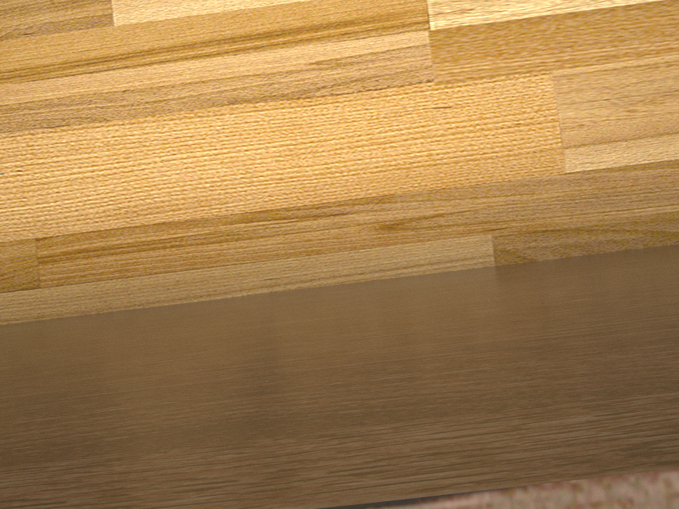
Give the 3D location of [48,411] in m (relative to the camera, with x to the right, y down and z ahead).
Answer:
(-0.21, 0.11, 0.51)

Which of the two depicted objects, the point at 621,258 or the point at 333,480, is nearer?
the point at 333,480

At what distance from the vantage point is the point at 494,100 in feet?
4.06

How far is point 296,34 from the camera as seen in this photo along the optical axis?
4.06 ft

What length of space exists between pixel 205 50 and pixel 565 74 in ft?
2.14

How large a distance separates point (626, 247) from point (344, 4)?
2.19 feet

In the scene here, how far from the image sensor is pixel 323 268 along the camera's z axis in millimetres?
1256

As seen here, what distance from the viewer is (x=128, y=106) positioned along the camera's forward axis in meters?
1.25

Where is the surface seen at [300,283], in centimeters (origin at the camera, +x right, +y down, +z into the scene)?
(-7, 5, 126)

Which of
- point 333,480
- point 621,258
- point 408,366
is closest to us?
point 333,480

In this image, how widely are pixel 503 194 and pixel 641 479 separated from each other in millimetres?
1006

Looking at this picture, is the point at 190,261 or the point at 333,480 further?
the point at 190,261

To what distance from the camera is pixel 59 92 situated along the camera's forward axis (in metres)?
1.25

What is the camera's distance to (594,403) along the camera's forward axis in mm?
368

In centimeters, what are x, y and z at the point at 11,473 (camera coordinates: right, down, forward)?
(-17, 11, 37)

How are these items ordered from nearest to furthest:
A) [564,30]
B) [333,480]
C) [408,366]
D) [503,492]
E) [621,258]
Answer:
[503,492]
[333,480]
[408,366]
[621,258]
[564,30]

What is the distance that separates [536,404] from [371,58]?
0.96m

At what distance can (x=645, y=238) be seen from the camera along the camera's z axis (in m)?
1.24

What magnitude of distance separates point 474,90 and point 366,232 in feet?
1.05

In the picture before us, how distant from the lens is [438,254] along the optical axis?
4.11 ft

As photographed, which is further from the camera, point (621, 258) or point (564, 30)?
point (564, 30)

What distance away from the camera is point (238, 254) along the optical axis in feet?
4.13

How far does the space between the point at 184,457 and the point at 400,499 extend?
0.13 metres
